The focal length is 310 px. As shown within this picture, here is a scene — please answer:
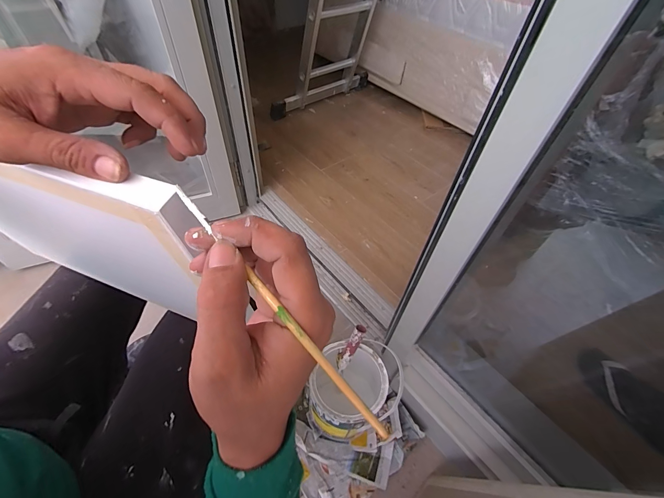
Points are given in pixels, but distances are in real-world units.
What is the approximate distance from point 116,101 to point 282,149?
4.270 feet

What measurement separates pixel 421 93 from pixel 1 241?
1.812m

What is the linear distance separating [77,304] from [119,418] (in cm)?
18.5

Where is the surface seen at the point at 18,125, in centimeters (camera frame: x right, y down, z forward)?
(-17.7, -7.0, 17.6)

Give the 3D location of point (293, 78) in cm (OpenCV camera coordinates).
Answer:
(-20.0, -88.0, 161.0)

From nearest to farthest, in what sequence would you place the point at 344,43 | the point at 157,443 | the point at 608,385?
the point at 157,443
the point at 608,385
the point at 344,43

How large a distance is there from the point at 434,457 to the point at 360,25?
180.5 cm

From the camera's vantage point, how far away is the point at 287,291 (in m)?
0.163

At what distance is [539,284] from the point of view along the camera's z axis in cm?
121.4

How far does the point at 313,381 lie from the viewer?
25.82 inches

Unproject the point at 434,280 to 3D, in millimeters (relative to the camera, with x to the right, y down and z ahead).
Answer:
(172, 53, 528)

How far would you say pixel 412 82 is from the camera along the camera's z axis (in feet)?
5.443

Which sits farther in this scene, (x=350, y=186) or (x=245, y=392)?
(x=350, y=186)

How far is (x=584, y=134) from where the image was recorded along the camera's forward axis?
2.689ft

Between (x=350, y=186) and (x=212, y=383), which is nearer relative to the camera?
(x=212, y=383)

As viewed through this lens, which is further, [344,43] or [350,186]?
[344,43]

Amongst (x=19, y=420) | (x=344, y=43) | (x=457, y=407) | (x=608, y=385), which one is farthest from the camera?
(x=344, y=43)

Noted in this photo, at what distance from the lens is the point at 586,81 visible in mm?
270

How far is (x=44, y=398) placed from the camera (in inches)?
16.31

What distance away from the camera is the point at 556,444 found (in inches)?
23.92

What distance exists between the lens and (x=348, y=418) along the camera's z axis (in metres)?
0.610

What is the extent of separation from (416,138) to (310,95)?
2.015ft

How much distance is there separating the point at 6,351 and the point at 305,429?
0.584 metres
